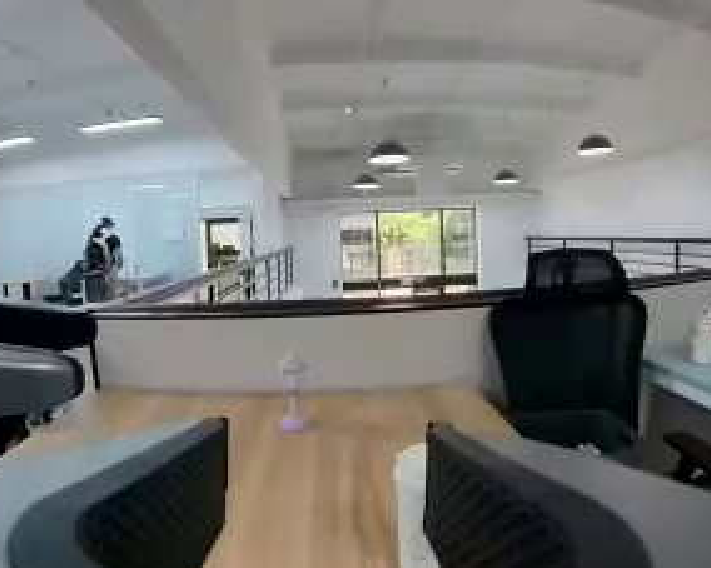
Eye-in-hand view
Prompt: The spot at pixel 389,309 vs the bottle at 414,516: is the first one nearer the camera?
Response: nope

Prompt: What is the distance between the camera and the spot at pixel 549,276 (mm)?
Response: 1124 millimeters

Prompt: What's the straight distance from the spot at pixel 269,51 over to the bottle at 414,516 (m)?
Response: 5.216 meters

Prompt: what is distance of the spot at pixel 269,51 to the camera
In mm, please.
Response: 4287 millimeters

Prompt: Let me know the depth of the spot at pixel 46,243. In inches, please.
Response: 195.3 inches

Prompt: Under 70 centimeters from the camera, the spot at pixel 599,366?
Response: nope

